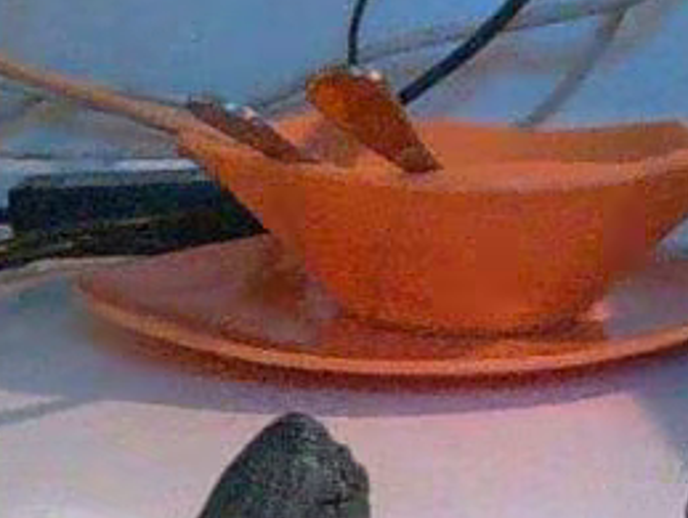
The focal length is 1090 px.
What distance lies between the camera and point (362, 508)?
100mm

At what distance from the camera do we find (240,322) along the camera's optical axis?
0.343m

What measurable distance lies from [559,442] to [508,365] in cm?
3.6

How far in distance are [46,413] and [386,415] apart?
0.093 metres

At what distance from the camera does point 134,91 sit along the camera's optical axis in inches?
21.91

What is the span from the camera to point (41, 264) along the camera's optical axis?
1.523 ft

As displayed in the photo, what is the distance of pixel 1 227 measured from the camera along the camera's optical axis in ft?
1.717

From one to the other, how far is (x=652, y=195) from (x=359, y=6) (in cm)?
26.4

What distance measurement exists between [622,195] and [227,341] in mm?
119

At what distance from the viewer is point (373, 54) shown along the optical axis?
1.777 feet

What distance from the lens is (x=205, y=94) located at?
553mm

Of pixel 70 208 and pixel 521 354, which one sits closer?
pixel 521 354

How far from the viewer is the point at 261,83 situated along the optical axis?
54.9cm

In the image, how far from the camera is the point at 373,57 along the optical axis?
0.541m

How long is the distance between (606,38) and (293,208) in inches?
11.15

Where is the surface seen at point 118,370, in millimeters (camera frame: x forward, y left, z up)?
(331, 67, -35)

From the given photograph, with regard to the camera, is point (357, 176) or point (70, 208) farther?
point (70, 208)

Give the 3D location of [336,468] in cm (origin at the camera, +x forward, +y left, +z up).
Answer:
(9.5, 0.1, -1.9)

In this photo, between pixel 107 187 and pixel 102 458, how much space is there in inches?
9.98

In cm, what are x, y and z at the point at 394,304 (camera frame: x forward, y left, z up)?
(34.3, -1.7, -1.5)
